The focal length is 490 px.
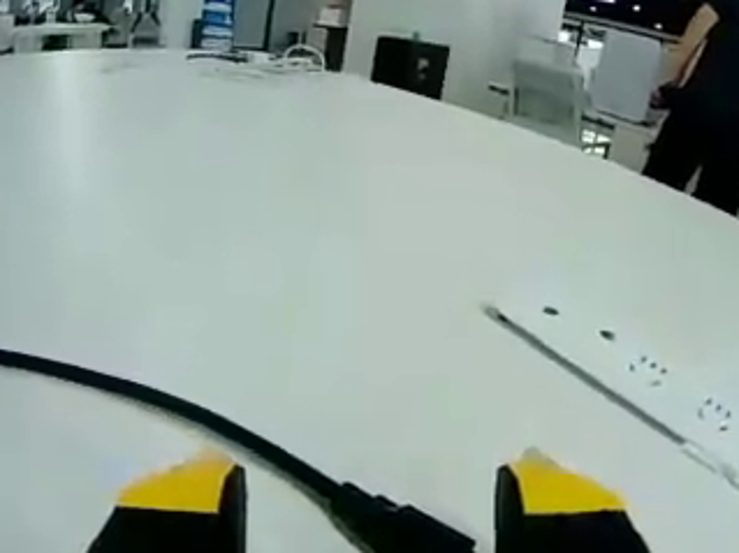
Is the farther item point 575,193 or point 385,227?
point 575,193

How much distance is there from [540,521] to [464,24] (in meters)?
2.649

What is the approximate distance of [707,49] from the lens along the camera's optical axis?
1.199 meters

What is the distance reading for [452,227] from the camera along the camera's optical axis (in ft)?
1.127

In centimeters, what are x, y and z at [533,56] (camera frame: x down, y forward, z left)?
(-105.5, 210.5, -80.9)

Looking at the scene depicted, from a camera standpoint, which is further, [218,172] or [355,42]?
[355,42]

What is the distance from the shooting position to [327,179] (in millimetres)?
398

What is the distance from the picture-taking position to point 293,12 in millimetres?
4735

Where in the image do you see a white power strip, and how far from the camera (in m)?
[707, 429], 0.176 m

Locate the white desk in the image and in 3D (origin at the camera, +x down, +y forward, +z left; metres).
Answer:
(223, 220), at (-0.034, 0.294, 0.091)

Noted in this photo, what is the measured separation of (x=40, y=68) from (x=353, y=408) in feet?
3.596

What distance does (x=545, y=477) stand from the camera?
0.095m

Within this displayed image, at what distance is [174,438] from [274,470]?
0.034 meters

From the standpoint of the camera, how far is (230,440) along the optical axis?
0.148 meters

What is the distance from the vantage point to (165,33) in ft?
16.394

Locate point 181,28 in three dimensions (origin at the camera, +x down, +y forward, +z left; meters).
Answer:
(-2.965, 5.051, 2.292)

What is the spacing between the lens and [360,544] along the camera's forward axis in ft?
0.402

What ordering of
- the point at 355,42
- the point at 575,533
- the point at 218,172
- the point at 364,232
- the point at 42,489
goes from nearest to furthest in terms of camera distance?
1. the point at 575,533
2. the point at 42,489
3. the point at 364,232
4. the point at 218,172
5. the point at 355,42

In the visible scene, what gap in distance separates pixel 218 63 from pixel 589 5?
5.106 m
